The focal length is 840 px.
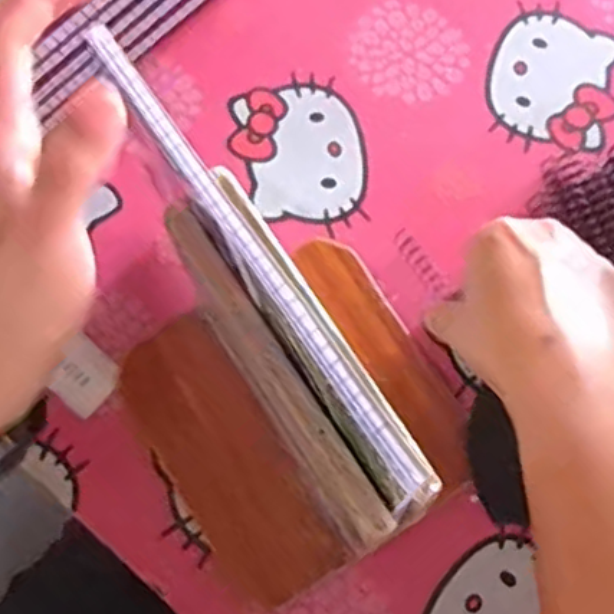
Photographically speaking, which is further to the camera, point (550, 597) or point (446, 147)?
point (446, 147)

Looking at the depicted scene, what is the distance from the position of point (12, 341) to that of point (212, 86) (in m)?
0.240

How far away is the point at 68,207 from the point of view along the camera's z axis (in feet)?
0.870

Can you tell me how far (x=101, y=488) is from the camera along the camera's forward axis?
411 millimetres

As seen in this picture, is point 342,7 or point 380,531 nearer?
point 380,531

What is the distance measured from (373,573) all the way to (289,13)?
313mm

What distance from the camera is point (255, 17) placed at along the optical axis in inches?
19.29

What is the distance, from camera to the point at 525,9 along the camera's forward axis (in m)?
0.482

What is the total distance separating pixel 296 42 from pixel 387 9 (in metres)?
0.057

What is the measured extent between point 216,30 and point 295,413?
0.274 metres

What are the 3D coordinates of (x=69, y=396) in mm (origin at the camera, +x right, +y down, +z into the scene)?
(-118, 45, 423)

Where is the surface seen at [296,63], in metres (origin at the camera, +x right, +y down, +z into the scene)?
(-0.005, -0.136, 0.478)

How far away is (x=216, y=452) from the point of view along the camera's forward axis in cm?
41.1

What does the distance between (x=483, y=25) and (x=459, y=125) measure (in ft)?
0.216

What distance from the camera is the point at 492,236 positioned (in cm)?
35.2

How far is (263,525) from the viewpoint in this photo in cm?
39.4

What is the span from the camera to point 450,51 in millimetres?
477

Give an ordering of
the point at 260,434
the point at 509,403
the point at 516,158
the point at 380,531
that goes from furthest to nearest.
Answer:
the point at 516,158
the point at 260,434
the point at 509,403
the point at 380,531

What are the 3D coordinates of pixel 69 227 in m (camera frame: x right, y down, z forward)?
(-0.074, -0.024, 0.269)

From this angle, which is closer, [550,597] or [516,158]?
[550,597]

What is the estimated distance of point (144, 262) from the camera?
0.442 metres

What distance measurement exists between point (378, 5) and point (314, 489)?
0.920 ft

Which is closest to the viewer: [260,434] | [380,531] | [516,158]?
[380,531]
